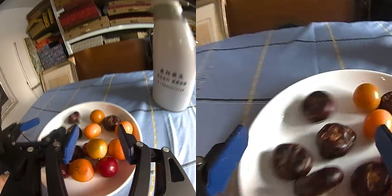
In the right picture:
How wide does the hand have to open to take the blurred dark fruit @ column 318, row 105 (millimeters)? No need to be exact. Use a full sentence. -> Width-wise, the blurred dark fruit @ column 318, row 105 comes in at 40 millimetres.
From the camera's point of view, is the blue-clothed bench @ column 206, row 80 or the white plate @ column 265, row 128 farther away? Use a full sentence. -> Of the pair the white plate @ column 265, row 128 and the blue-clothed bench @ column 206, row 80, the one farther out is the blue-clothed bench.
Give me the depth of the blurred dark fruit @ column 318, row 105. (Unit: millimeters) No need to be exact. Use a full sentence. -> Looking through the camera, the blurred dark fruit @ column 318, row 105 is about 191 millimetres away.
